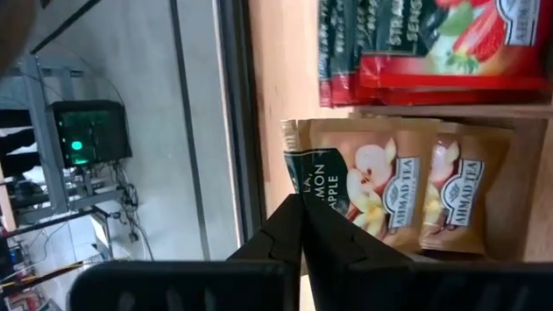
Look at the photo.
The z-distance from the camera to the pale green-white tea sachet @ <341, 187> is 0.11 m.
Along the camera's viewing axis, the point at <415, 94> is 0.11 m out.
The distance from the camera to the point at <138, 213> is 2.47 m.
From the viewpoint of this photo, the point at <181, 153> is 1.93 m away.
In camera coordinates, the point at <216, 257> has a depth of 1.90 m.
